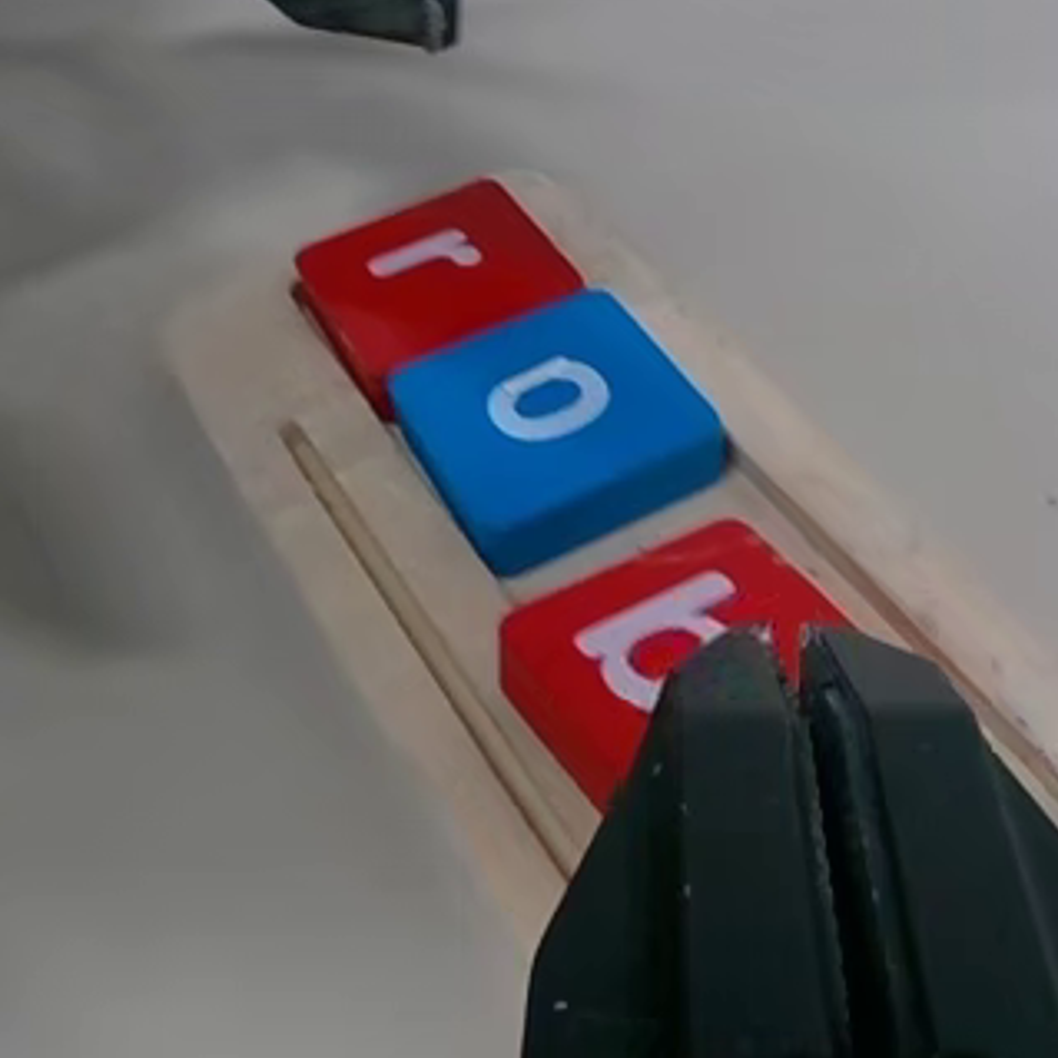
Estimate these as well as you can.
Check whether the blue block @ (558, 426) measures more than 2.5 inches from side to side. Nope.
Work out how far the blue block @ (558, 426) is from the camera's viewpoint. Spell it out. Six inches.
